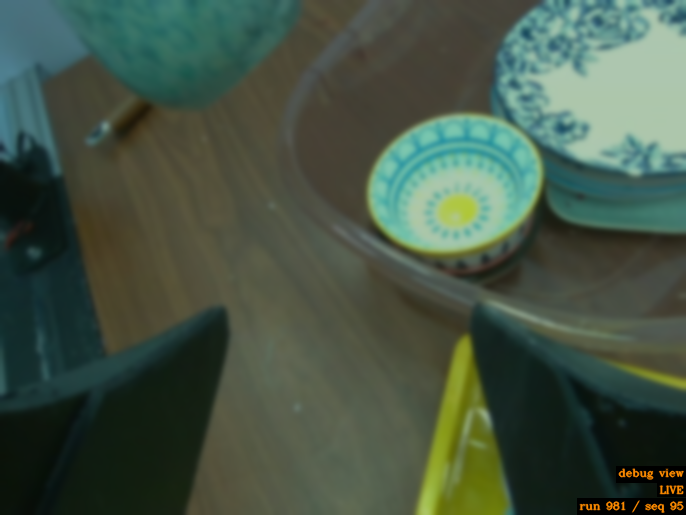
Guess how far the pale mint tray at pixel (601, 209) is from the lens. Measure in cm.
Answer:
33.8
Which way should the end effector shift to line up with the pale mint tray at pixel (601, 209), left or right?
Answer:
right
